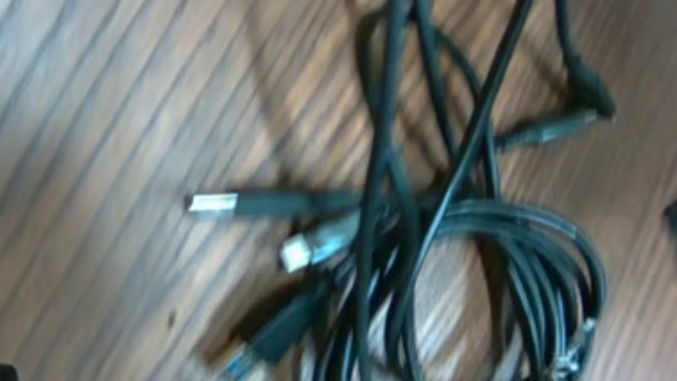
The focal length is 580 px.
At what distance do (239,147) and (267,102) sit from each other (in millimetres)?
17

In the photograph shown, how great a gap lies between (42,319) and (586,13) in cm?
22.8

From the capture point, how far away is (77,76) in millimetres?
152

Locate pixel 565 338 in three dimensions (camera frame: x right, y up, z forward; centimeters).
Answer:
(8.3, -5.5, 22.2)

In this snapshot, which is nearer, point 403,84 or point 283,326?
point 283,326

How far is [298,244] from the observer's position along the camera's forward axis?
182 millimetres

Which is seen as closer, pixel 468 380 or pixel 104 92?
pixel 104 92

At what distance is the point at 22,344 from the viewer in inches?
5.86

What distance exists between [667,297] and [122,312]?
9.56 inches

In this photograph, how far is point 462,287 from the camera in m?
0.221

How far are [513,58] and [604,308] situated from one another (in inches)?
4.60

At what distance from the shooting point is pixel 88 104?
0.154 m

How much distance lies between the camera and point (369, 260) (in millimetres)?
189

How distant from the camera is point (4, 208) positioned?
0.145 m

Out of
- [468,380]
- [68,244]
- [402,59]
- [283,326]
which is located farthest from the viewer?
[468,380]

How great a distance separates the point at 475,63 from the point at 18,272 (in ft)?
0.544

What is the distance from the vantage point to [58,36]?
0.489 feet

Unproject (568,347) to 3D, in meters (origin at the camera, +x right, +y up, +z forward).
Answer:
(0.085, -0.059, 0.224)

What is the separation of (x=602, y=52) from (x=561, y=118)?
36 millimetres

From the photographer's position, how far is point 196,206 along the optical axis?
170 millimetres

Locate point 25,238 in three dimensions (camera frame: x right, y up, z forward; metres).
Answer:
(-0.084, -0.013, 0.148)

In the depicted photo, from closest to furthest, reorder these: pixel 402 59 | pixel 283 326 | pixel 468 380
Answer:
pixel 283 326, pixel 402 59, pixel 468 380

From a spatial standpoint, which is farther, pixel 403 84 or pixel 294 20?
pixel 403 84
